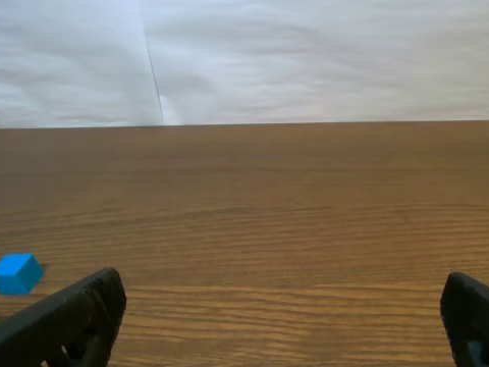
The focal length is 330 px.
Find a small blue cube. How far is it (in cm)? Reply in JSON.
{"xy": [15, 273], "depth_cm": 29.9}
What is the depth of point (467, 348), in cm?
8.6
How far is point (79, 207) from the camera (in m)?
0.42
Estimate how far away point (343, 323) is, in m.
0.27
